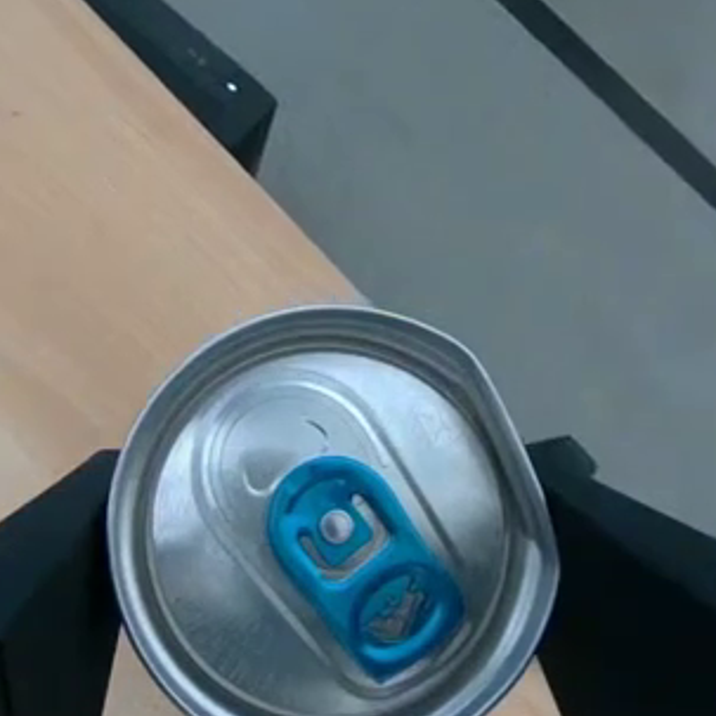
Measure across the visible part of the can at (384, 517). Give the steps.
True size ≈ 5.1 cm
Edge pixels: (129, 627), (526, 457)
Size in the image = √((526 - 129)² + (627 - 457)²) = 432 px
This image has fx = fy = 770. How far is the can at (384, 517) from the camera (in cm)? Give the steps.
Distance from the camera = focal length · true size / size in the image = 770 · 5.1 / 432 = 9.1 cm
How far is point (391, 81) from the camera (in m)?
1.387
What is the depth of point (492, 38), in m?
1.436
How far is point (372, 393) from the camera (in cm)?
9.5
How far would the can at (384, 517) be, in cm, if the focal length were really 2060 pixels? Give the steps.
Distance from the camera = focal length · true size / size in the image = 2060 · 5.1 / 432 = 24.3 cm
